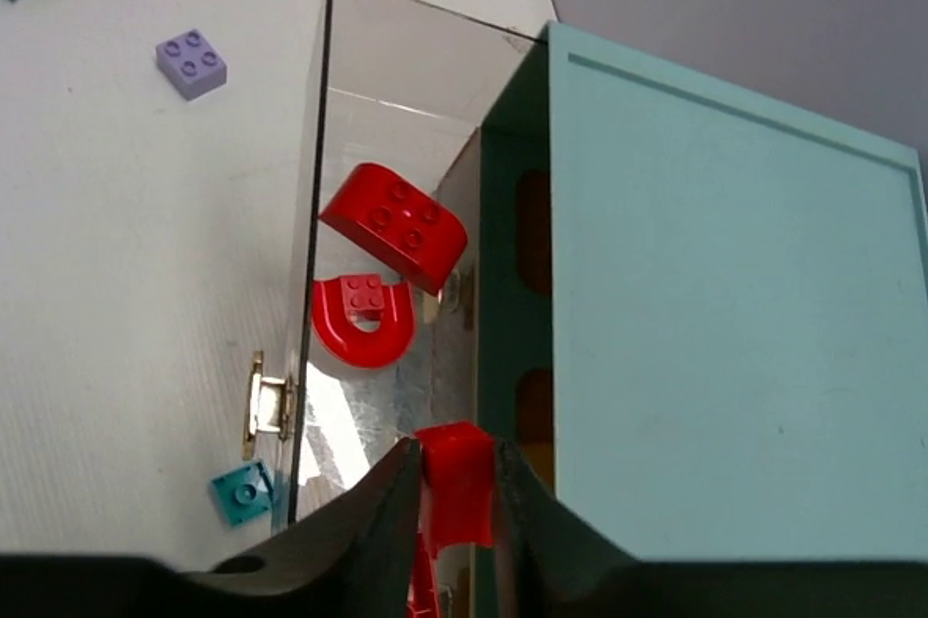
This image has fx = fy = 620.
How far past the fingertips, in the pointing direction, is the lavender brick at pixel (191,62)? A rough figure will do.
Roughly 34 cm.
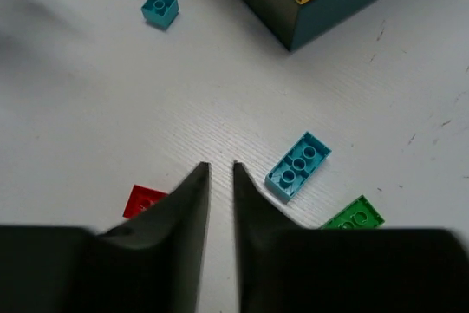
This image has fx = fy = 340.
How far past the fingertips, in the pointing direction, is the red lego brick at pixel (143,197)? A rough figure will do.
Roughly 7 cm.
